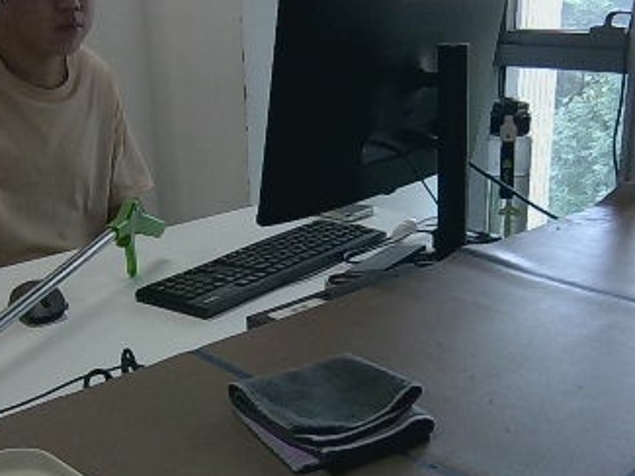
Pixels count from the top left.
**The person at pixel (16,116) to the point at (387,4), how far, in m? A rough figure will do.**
around 0.71 m

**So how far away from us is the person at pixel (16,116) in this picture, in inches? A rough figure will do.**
around 61 in

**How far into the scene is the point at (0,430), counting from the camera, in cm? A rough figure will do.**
around 70 cm

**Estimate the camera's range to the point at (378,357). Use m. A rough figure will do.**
around 0.82 m

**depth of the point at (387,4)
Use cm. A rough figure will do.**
around 118 cm

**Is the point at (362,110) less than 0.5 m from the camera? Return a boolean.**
false

